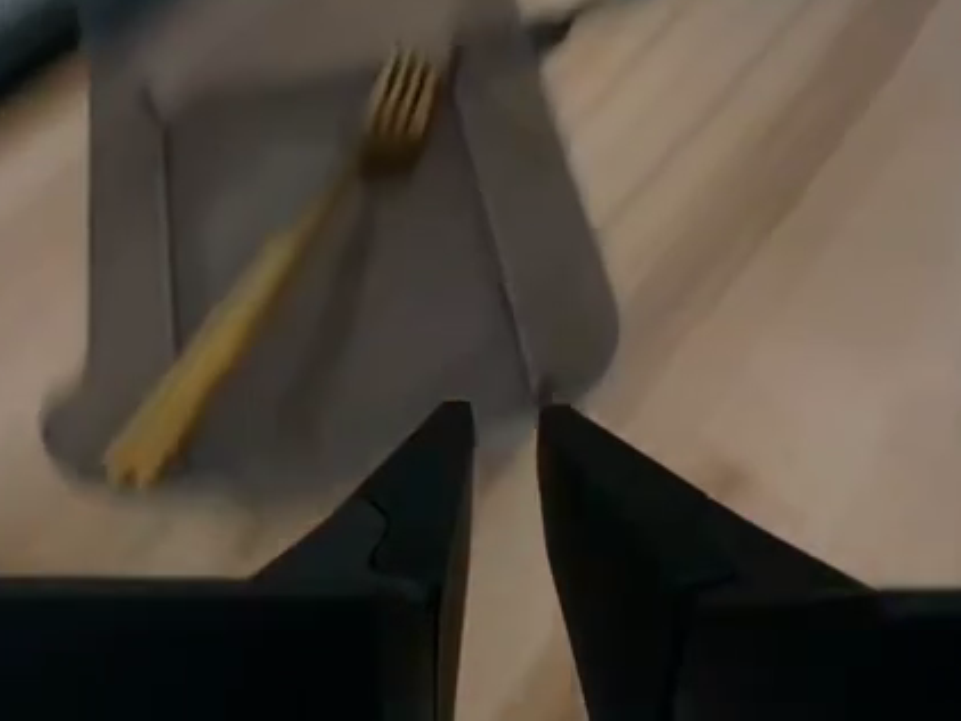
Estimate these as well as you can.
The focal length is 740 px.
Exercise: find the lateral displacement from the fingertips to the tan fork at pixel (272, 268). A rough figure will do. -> left by 0.06 metres
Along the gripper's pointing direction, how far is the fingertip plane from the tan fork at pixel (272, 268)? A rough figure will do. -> 0.11 metres
